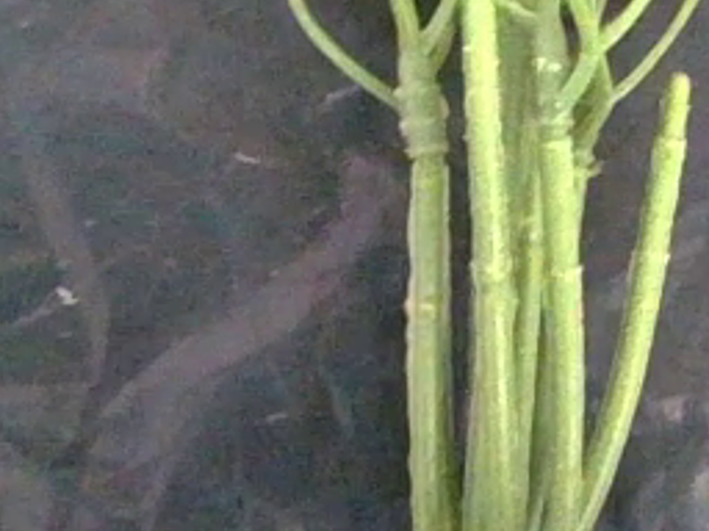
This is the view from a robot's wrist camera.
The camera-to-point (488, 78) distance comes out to eleven centimetres.
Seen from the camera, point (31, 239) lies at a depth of thirteen centimetres.
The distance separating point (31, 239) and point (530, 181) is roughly five centimetres.
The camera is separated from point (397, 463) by thirteen centimetres.
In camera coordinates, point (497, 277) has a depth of eleven centimetres.
